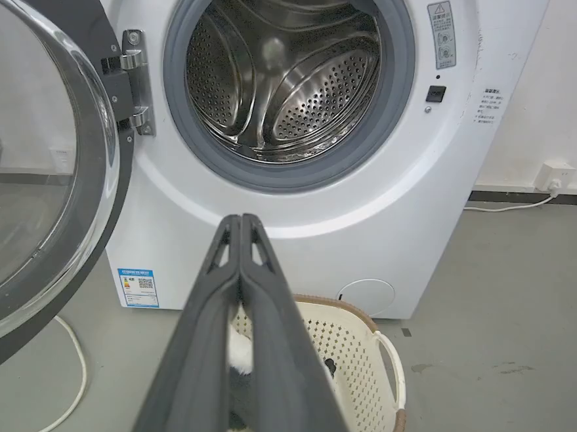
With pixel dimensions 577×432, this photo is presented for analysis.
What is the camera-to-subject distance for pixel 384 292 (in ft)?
2.125

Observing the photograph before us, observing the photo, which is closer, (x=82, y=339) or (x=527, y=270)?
(x=82, y=339)

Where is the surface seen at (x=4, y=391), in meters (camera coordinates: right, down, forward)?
(-0.491, 0.307, 0.493)

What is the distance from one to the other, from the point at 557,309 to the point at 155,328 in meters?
0.913

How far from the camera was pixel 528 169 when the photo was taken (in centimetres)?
114.1

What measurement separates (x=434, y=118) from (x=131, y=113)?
0.414 m

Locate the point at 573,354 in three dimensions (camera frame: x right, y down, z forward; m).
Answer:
(0.579, 0.284, 0.704)

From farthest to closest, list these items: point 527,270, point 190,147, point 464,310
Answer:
1. point 527,270
2. point 464,310
3. point 190,147

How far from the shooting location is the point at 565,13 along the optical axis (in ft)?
2.878

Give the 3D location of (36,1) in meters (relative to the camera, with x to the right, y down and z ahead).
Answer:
(-0.216, -0.186, 0.239)

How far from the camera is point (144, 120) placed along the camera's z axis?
42.2 cm

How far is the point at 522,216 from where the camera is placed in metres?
1.139

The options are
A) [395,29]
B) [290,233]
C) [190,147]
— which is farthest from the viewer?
[290,233]

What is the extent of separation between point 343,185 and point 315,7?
42.6 cm

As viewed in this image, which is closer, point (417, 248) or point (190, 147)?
point (190, 147)

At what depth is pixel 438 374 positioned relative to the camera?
2.109 ft

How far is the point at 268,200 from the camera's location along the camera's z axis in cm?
52.9

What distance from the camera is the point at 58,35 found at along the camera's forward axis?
0.210 meters

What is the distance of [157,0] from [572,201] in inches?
57.22

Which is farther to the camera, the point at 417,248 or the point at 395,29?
the point at 417,248

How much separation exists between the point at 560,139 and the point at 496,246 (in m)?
0.439

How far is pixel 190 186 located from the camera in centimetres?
50.4

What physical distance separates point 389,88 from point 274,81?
0.395 meters
